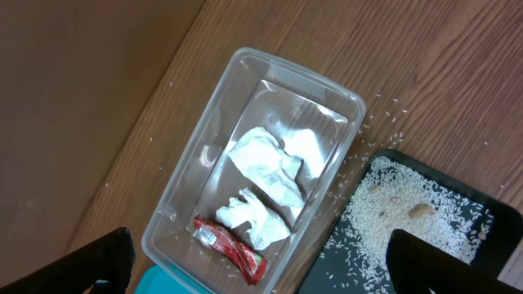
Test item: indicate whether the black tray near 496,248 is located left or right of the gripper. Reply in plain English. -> The black tray near 496,248? right.
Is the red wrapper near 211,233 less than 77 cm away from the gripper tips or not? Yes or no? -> yes
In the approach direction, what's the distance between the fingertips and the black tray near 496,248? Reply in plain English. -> Looks like 17.6 cm.
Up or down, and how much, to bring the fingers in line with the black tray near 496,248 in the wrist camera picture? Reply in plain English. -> It's 18.3 cm down.
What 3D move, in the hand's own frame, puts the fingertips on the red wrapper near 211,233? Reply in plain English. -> Shift 7.7 cm left, 22.8 cm down and 24.8 cm forward.
